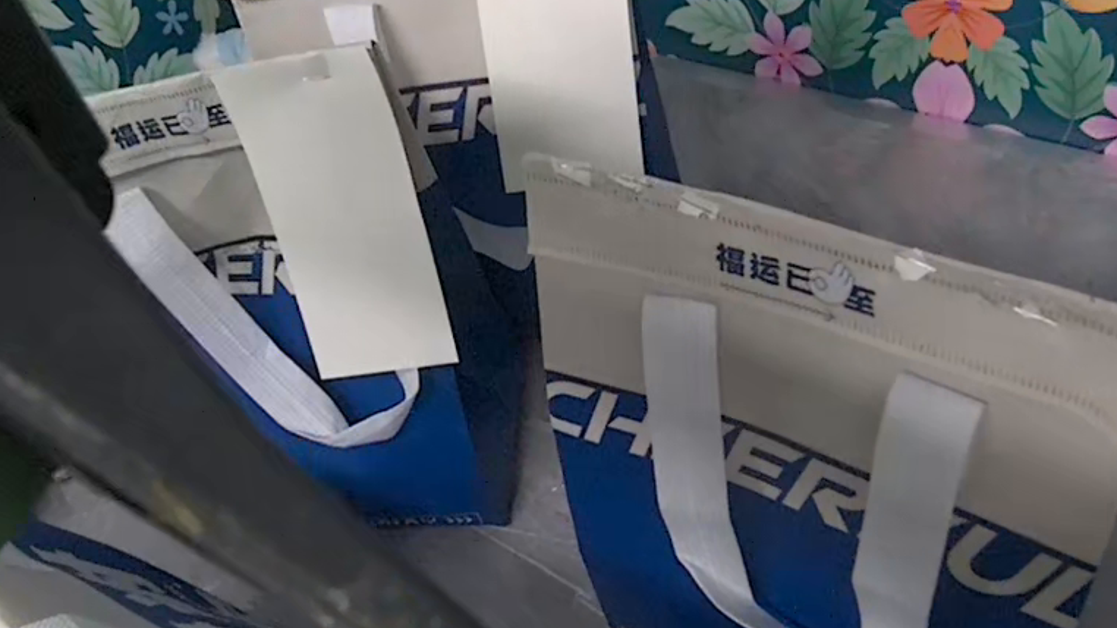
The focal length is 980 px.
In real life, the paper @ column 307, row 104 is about 13.7 cm long.
